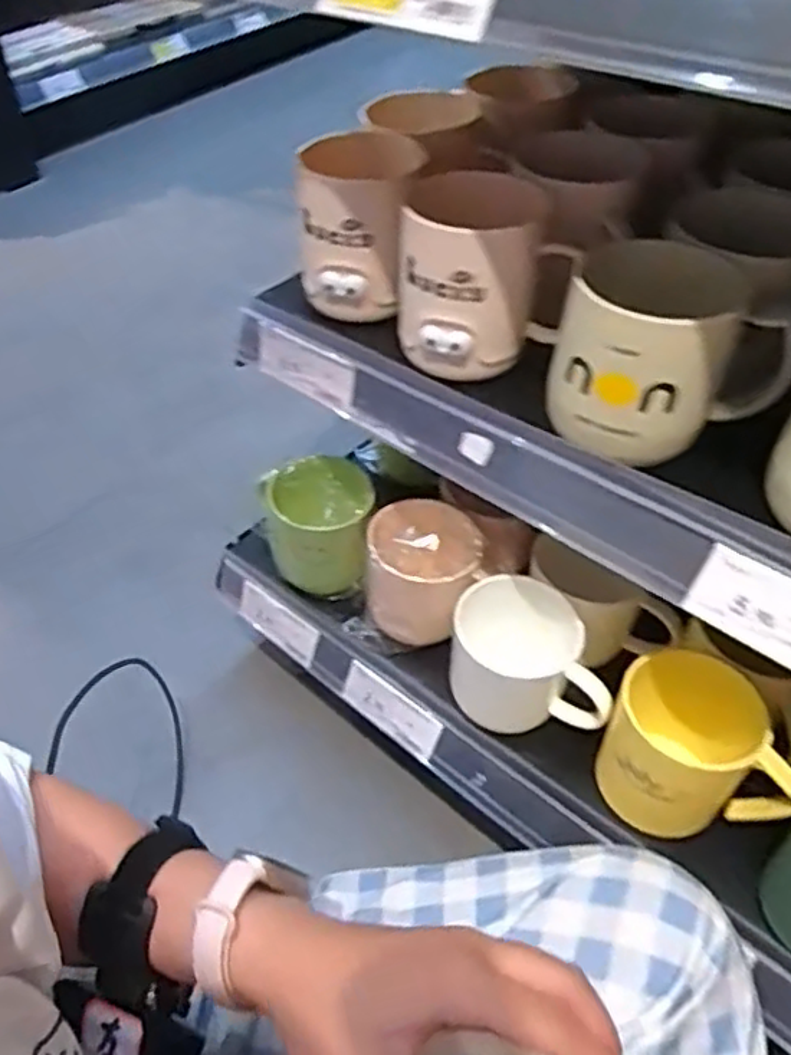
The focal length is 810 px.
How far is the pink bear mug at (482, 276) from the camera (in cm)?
48.9
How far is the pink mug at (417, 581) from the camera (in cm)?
63.1
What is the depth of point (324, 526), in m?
0.63
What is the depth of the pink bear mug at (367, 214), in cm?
54.6
